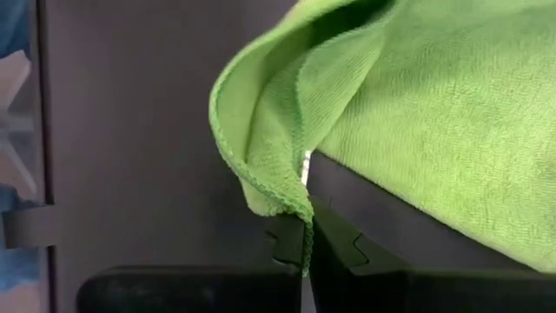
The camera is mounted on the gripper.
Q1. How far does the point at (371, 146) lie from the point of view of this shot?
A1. ~0.166 m

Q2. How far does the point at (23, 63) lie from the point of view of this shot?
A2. ~0.182 m

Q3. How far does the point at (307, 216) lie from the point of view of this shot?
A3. ~0.085 m

